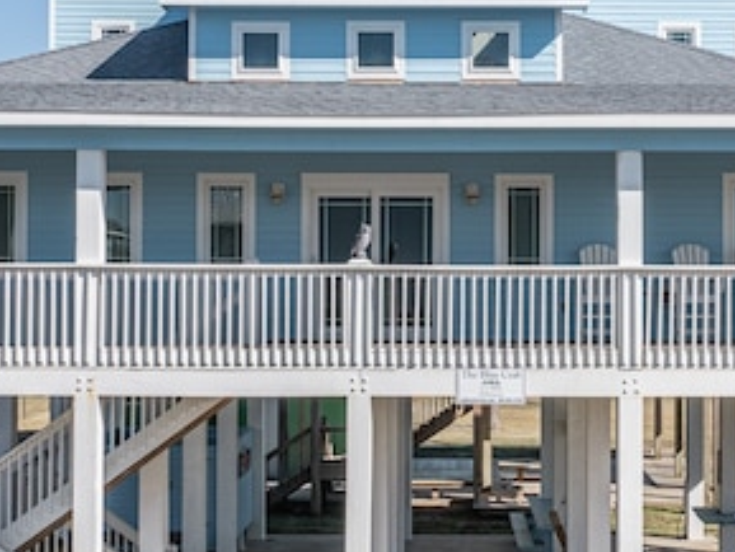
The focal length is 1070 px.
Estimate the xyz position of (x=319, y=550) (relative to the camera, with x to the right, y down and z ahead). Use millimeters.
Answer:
(-892, 5222, 20535)

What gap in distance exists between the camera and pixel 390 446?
15.7 metres

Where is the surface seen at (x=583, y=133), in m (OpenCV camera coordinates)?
(2.42, -1.60, 11.77)

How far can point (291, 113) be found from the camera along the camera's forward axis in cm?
1214

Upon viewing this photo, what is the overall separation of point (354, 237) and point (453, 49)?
10.8 ft

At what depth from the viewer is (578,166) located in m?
14.5

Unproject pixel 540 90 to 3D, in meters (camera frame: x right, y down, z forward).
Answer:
(2.26, -2.43, 13.77)

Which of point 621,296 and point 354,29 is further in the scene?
point 354,29

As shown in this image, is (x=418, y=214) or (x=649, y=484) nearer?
(x=418, y=214)

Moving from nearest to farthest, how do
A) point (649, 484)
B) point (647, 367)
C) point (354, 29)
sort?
point (647, 367), point (354, 29), point (649, 484)

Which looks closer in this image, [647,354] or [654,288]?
[647,354]

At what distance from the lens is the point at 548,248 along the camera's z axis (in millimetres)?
14572

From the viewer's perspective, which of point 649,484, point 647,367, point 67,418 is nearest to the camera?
point 647,367

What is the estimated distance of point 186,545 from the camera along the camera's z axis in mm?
16300

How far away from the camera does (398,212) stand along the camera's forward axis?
15.0 metres

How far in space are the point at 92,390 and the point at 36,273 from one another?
1.43 m

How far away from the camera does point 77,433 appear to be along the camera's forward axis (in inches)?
477

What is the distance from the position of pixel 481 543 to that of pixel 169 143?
11725 mm

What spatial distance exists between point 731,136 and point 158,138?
6457mm

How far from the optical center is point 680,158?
47.7 feet

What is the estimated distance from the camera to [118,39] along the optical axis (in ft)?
60.2

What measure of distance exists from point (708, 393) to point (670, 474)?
62.2 ft

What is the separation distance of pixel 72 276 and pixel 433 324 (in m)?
4.50
